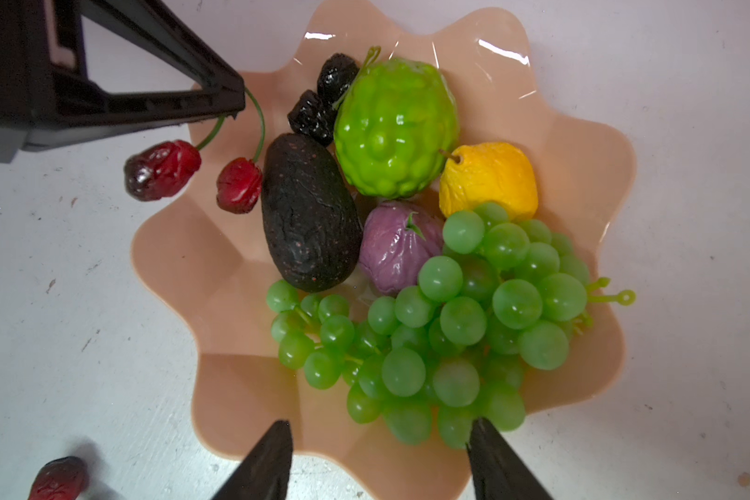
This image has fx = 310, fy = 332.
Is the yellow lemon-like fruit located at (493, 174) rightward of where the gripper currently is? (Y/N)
Y

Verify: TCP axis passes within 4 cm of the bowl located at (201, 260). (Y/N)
N

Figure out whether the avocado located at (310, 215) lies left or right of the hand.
The avocado located at (310, 215)? left.

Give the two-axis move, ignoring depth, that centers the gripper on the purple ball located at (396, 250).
Needs 1.0 cm to the right and 1.7 cm up to point at the purple ball located at (396, 250).

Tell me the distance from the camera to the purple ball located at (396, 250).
I'd say 16.3 cm.

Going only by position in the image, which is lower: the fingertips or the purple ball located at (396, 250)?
In the image, the fingertips appear lower than the purple ball located at (396, 250).

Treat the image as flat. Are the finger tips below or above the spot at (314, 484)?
In the image, the finger tips are above the spot at (314, 484).

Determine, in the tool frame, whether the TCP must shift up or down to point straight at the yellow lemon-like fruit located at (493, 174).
To aim directly at the yellow lemon-like fruit located at (493, 174), the end effector must shift, in its own frame, up.

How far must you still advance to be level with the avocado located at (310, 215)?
9.6 cm or so.

